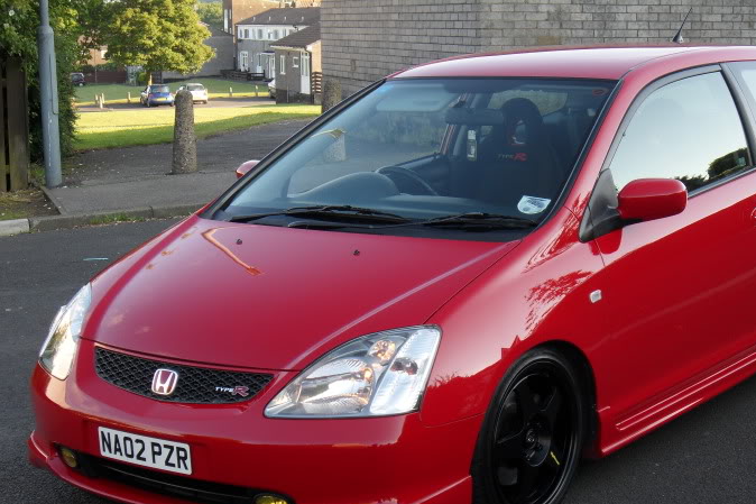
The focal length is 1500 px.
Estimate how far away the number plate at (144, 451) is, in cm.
432.5
